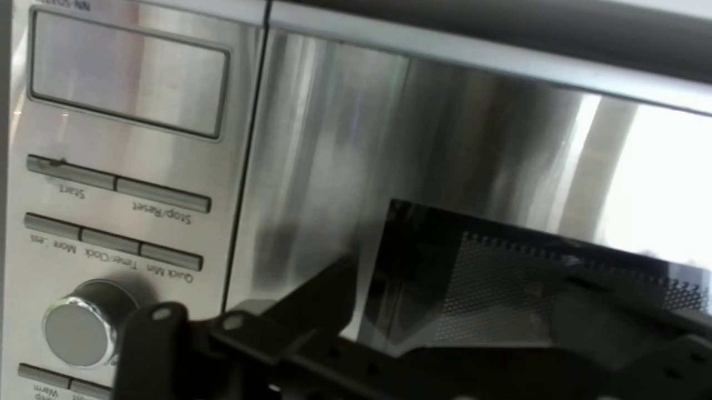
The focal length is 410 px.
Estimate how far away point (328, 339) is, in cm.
9.1
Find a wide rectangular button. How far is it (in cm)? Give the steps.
Position in the image: (43, 165)
Endpoints: (26, 161), (113, 182)
Apparent size = sqrt((113 - 26)^2 + (182 - 161)^2) = 89 px
Actual size: about 3.3 cm
Depth = focal length * actual size / apparent size = 410 * 3.3 / 89 = 15.2 cm
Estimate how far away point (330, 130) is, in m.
0.130
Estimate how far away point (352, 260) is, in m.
0.139
